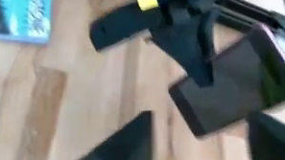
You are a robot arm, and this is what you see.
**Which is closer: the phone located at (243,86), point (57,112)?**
The phone located at (243,86) is nearer the lens.

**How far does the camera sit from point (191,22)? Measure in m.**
0.292 metres or so.

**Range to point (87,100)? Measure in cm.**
I'd say 38.0 centimetres.

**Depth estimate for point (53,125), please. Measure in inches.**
13.8 inches, roughly.

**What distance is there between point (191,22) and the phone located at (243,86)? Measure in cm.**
Close to 7.8 centimetres.

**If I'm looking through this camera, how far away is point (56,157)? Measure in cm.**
33.2 centimetres.

